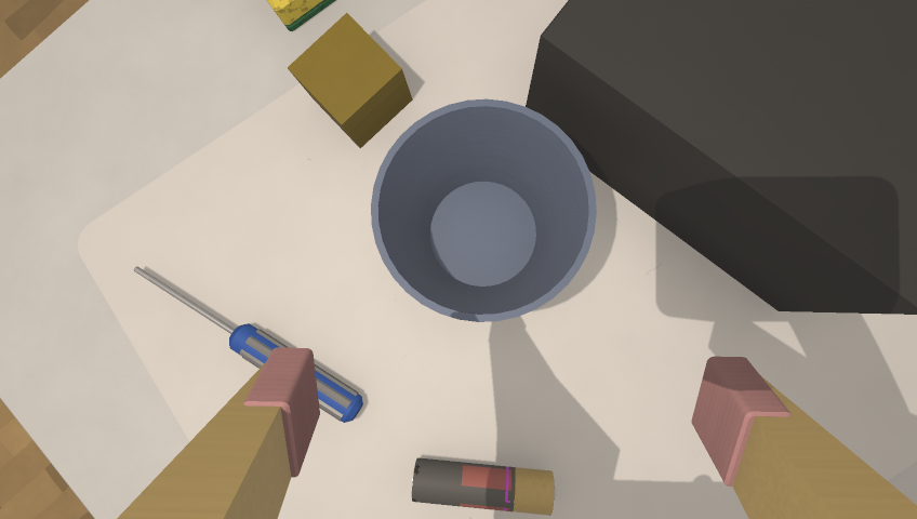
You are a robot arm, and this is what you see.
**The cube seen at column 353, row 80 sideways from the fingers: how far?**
0.063 metres to the left

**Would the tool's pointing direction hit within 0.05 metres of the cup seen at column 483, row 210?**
Yep

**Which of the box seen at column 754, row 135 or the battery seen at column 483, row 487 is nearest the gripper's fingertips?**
The box

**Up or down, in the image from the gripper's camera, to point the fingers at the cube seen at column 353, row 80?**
Up

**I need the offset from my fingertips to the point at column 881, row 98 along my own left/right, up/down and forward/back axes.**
0.142 metres to the right, 0.036 metres up and 0.118 metres forward

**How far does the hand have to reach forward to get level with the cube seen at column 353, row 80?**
0.192 metres

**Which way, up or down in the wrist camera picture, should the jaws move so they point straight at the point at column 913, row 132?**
Up

